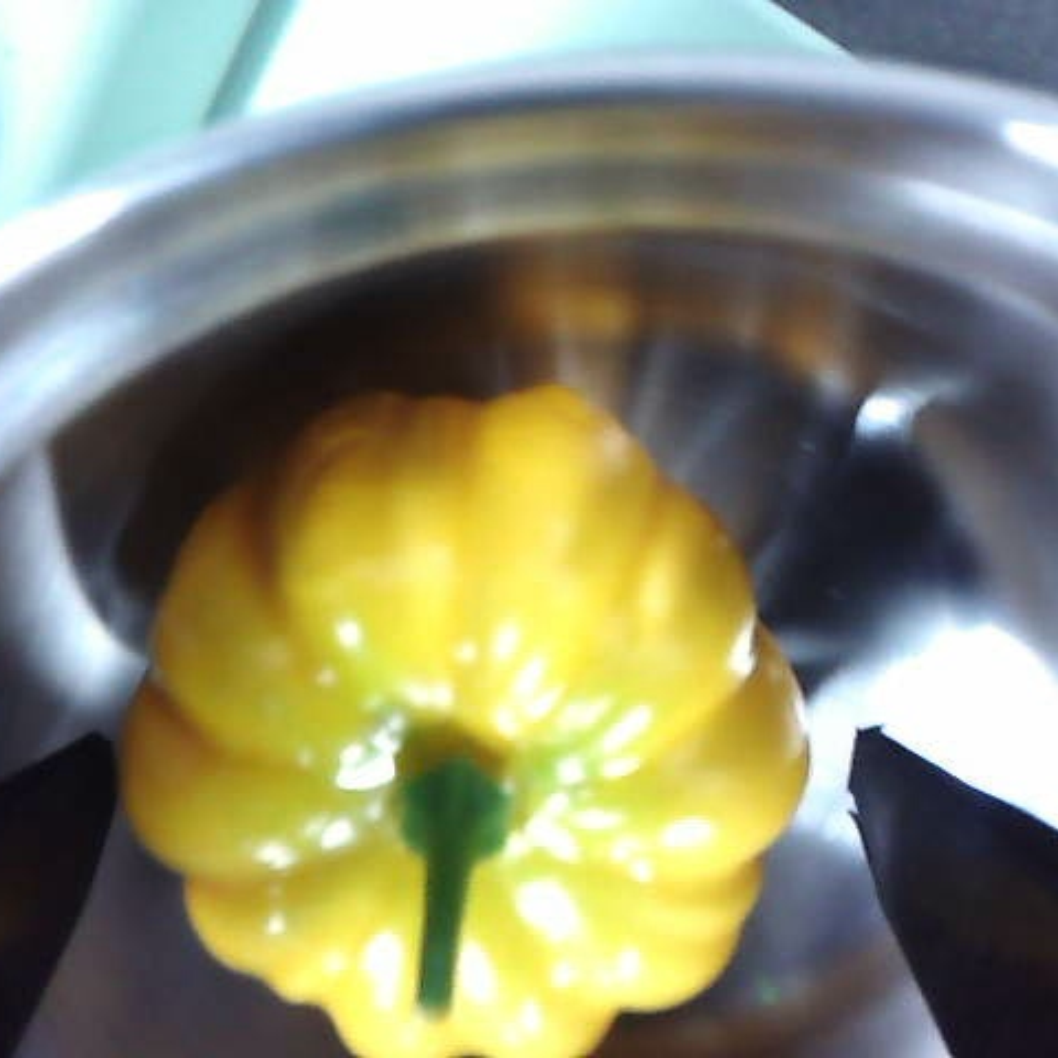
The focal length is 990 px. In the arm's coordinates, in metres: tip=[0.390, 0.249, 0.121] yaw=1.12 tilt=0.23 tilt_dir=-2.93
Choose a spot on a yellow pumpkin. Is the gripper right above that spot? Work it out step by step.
Yellow pumpkin: at (463, 640)
Where the gripper would land: (488, 764)
Gap right in the picture ≈ 0.001 m
Gap up in the picture ≈ 0.025 m
Picture right, in the arm's axes = (cos(yaw), sin(yaw)) = (cos(1.12), sin(1.12)) = (0.436, 0.900)
Picture up, in the arm's axes = (-sin(yaw), cos(yaw)) = (-0.900, 0.436)
Move = gap right × picture right + gap up × picture up = 0.001 × (0.436, 0.900) + 0.025 × (-0.900, 0.436) = (-0.022, 0.012) m
Target = tip + move = (0.390, 0.249) + (-0.022, 0.012) = (0.368, 0.261) m
Length of the move = √((-0.022)² + 0.012²) = 0.025 m
Lined up (within 0.02 m)? 0.025 ≥ 0.02, so no
